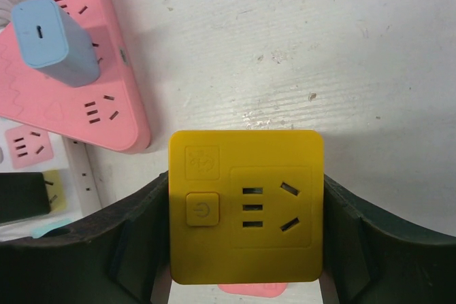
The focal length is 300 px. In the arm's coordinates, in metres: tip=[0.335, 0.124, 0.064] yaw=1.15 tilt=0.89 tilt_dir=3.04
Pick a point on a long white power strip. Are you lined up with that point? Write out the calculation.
Long white power strip: at (10, 147)
Going straight down, the gripper lands at: (245, 176)
Gap right in the image ≈ -0.210 m
Gap up in the image ≈ 0.008 m
Image right, in the arm's axes = (cos(yaw), sin(yaw)) = (cos(1.15), sin(1.15)) = (0.408, 0.913)
Image up, in the arm's axes = (-sin(yaw), cos(yaw)) = (-0.913, 0.408)
Move = gap right × image right + gap up × image up = -0.210 × (0.408, 0.913) + 0.008 × (-0.913, 0.408) = (-0.093, -0.188) m
Goal = tip + move = (0.335, 0.124) + (-0.093, -0.188) = (0.242, -0.064) m
Distance to move = √((-0.093)² + (-0.188)²) = 0.210 m
Lined up (within 0.02 m)? 0.210 ≥ 0.02, so no
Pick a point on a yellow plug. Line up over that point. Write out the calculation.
Yellow plug: at (246, 174)
Going straight down, the gripper lands at: (245, 176)
Gap right in the image ≈ 0.016 m
Gap up in the image ≈ 0.007 m
Image right, in the arm's axes = (cos(yaw), sin(yaw)) = (cos(1.15), sin(1.15)) = (0.408, 0.913)
Image up, in the arm's axes = (-sin(yaw), cos(yaw)) = (-0.913, 0.408)
Move = gap right × image right + gap up × image up = 0.016 × (0.408, 0.913) + 0.007 × (-0.913, 0.408) = (0.000, 0.017) m
Goal = tip + move = (0.335, 0.124) + (0.000, 0.017) = (0.335, 0.141) m
Distance to move = √(0.000² + 0.017²) = 0.017 m
Already lined up (within 0.02 m)? 0.017 < 0.02, so yes
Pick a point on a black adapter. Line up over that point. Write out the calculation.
Black adapter: at (6, 195)
Going straight down, the gripper lands at: (245, 176)
Gap right in the image ≈ -0.169 m
Gap up in the image ≈ -0.022 m
Image right, in the arm's axes = (cos(yaw), sin(yaw)) = (cos(1.15), sin(1.15)) = (0.408, 0.913)
Image up, in the arm's axes = (-sin(yaw), cos(yaw)) = (-0.913, 0.408)
Move = gap right × image right + gap up × image up = -0.169 × (0.408, 0.913) + (-0.022) × (-0.913, 0.408) = (-0.049, -0.163) m
Goal = tip + move = (0.335, 0.124) + (-0.049, -0.163) = (0.286, -0.039) m
Distance to move = √((-0.049)² + (-0.163)²) = 0.170 m
Already lined up (within 0.02 m)? 0.170 ≥ 0.02, so no
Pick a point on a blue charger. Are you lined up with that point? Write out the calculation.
Blue charger: at (54, 41)
Going straight down, the gripper lands at: (245, 176)
Gap right in the image ≈ -0.114 m
Gap up in the image ≈ 0.074 m
Image right, in the arm's axes = (cos(yaw), sin(yaw)) = (cos(1.15), sin(1.15)) = (0.408, 0.913)
Image up, in the arm's axes = (-sin(yaw), cos(yaw)) = (-0.913, 0.408)
Move = gap right × image right + gap up × image up = -0.114 × (0.408, 0.913) + 0.074 × (-0.913, 0.408) = (-0.114, -0.074) m
Goal = tip + move = (0.335, 0.124) + (-0.114, -0.074) = (0.221, 0.050) m
Distance to move = √((-0.114)² + (-0.074)²) = 0.136 m
Lined up (within 0.02 m)? 0.136 ≥ 0.02, so no
